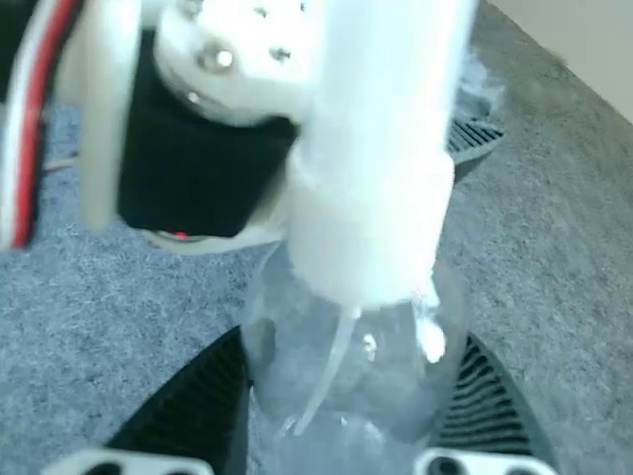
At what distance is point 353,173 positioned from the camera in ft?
0.252

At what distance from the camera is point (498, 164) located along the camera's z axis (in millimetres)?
330

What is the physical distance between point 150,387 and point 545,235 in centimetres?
25.6

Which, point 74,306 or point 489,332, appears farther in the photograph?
point 489,332

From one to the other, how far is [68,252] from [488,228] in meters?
0.241

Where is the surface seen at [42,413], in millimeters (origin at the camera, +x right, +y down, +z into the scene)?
(-112, 68, 174)

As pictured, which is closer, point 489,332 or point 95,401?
point 95,401

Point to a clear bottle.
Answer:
(347, 375)

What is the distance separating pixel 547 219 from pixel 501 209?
0.034 meters

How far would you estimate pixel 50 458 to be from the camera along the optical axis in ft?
0.545

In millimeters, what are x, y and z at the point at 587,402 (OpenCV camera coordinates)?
(138, 87, 237)

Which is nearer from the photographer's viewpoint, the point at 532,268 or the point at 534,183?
the point at 532,268

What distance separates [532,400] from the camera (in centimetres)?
23.0

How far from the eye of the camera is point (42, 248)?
209mm

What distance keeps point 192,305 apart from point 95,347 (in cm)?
4.3

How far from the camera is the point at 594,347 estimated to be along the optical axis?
258 millimetres

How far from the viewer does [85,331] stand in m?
0.194

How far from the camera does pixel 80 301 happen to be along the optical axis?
0.201 m
